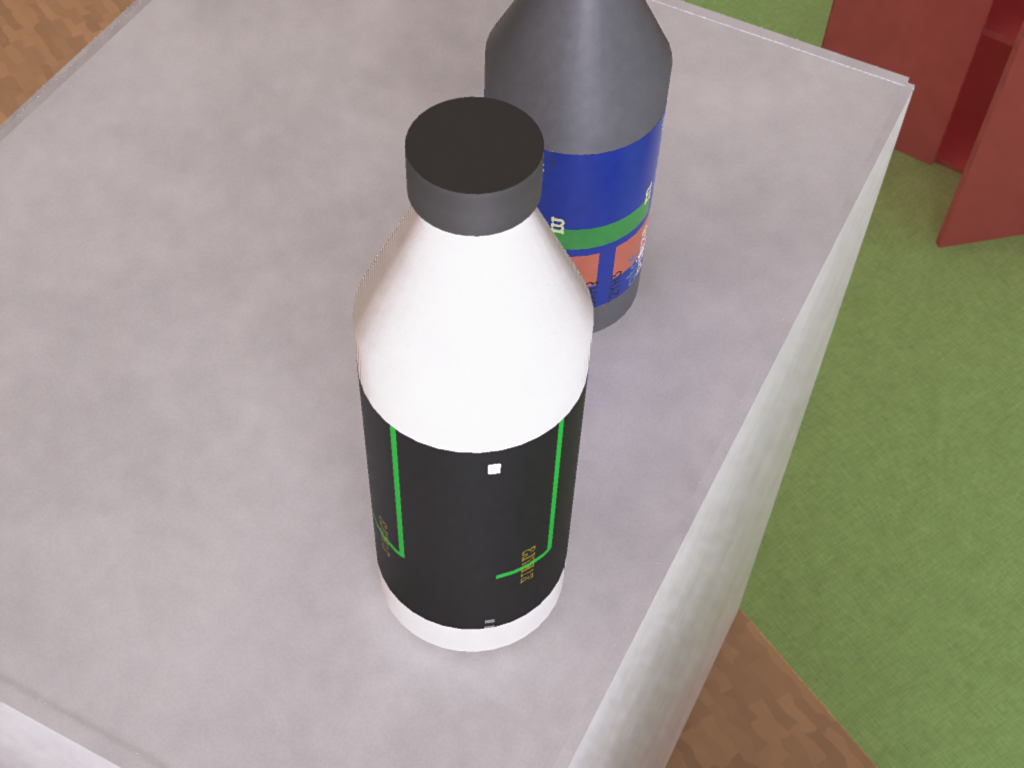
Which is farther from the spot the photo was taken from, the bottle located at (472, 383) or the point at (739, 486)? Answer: the point at (739, 486)
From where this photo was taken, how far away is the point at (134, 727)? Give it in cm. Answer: 41.1 centimetres
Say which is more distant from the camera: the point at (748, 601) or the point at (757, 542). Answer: the point at (748, 601)
